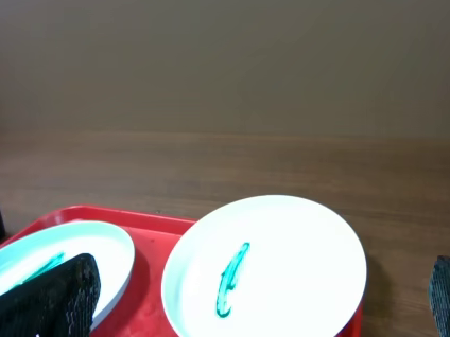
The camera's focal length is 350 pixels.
**If the robot picked up the plate near (x=263, y=278), would it need to carry it left or right to reach the red tray near (x=136, y=319)?
[a] right
[b] left**
[b]

**would the gripper's fingertips end up beyond the plate near (x=263, y=278) after going 130 mm forward?
[a] No
[b] Yes**
[a]

